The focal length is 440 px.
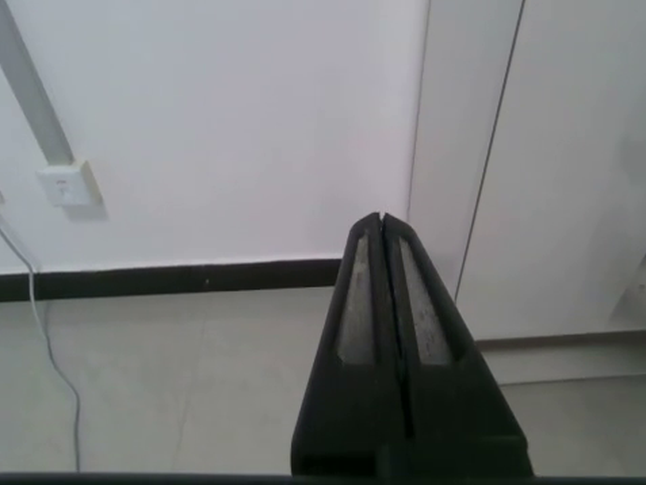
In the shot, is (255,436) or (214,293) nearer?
(255,436)

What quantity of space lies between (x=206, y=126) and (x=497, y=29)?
399 mm

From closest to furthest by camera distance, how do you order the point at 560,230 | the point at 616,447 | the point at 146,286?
the point at 560,230, the point at 616,447, the point at 146,286

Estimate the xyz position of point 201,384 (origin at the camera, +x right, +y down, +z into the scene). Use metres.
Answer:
(-0.179, 0.208, 0.659)

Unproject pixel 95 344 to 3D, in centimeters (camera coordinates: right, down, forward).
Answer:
(-35.6, 16.0, 70.7)

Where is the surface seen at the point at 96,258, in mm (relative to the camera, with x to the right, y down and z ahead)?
(-361, 25, 724)

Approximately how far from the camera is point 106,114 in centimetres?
59.3

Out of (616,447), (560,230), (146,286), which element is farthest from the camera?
(146,286)

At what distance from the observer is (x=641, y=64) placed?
349 mm

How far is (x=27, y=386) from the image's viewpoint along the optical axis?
0.663m

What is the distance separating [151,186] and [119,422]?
334mm

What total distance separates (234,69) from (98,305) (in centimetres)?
46.4

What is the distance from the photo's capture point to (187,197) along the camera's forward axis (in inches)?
26.36

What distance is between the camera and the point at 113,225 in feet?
2.266

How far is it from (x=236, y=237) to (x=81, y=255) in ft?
0.805

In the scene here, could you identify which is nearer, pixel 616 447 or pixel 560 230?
pixel 560 230

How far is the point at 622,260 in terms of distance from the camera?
494 mm

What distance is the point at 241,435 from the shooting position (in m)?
0.605

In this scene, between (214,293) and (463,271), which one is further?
(214,293)

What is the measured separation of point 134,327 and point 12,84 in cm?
37.9

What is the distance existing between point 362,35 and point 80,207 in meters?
0.471

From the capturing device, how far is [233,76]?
0.573 meters

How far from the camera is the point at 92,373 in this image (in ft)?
2.215
